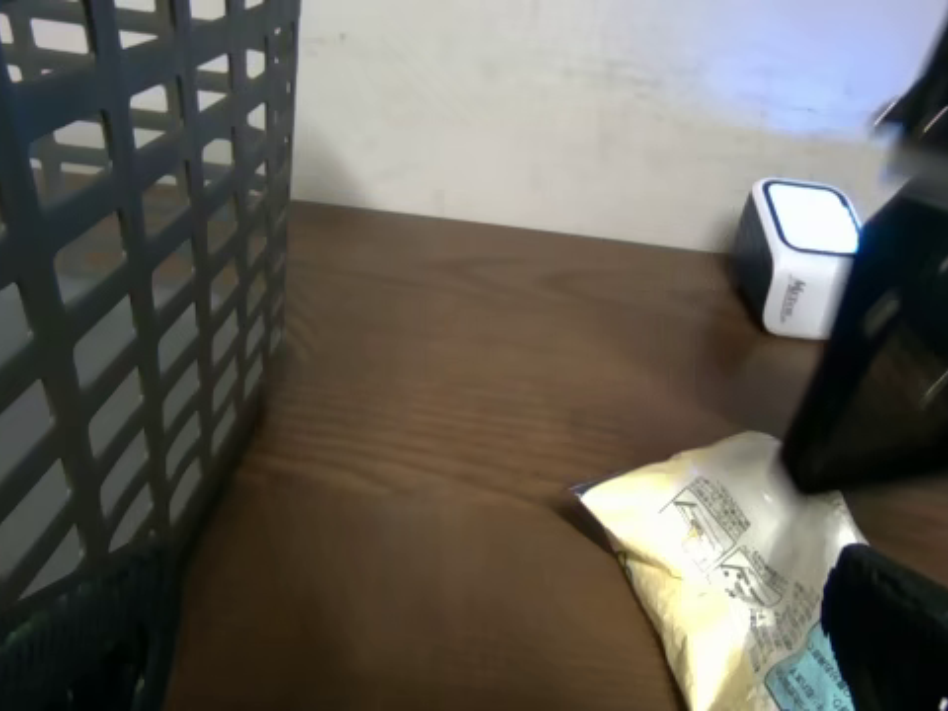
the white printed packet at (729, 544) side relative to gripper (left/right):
Right.
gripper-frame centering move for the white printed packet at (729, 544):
3.5 in right, 4.3 in down.
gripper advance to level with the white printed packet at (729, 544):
5.1 in.
